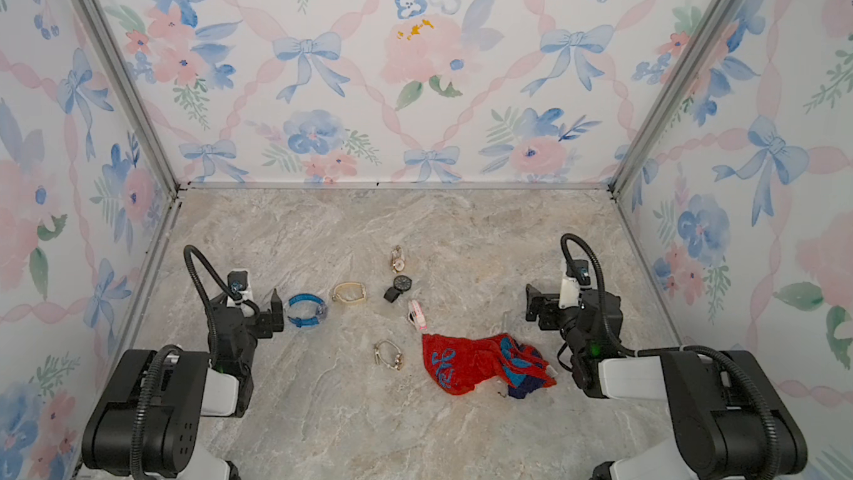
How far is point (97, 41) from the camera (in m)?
0.921
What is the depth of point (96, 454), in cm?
45.1
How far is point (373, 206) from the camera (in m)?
1.202
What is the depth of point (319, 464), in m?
0.812
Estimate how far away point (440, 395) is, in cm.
89.2
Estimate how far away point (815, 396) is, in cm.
71.9
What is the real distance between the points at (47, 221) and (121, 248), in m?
0.284
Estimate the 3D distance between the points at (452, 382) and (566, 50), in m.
0.725
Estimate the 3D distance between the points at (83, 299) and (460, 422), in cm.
75.2
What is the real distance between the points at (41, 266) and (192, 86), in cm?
49.7
